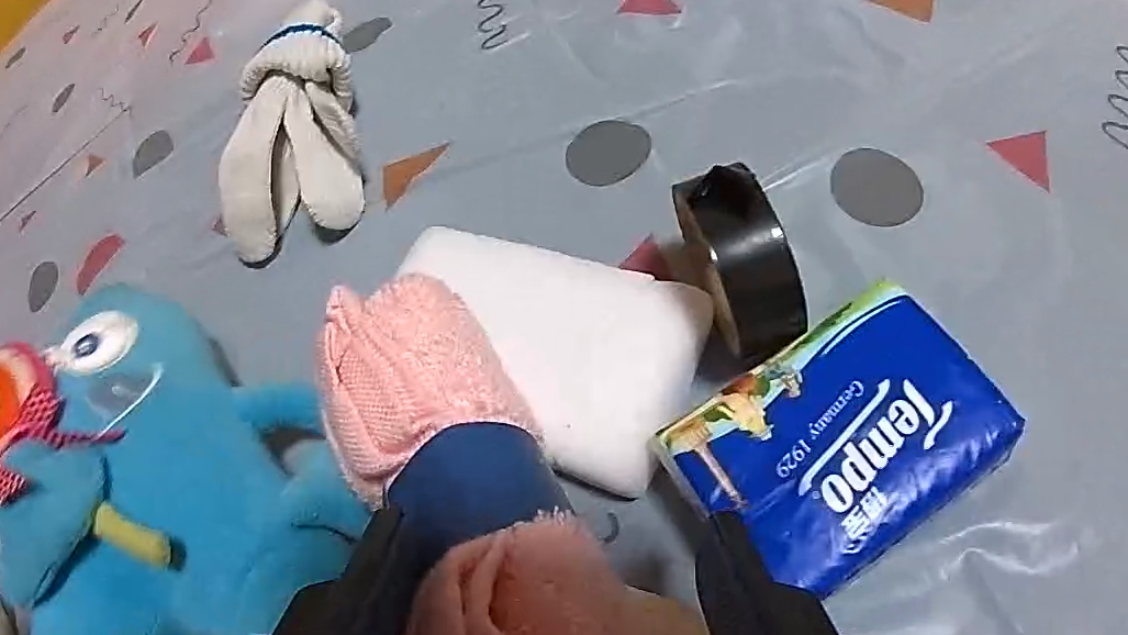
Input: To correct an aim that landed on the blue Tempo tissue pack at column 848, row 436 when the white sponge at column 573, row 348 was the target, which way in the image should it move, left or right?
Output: left
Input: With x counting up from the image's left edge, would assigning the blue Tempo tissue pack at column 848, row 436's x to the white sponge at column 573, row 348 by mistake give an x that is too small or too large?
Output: too large
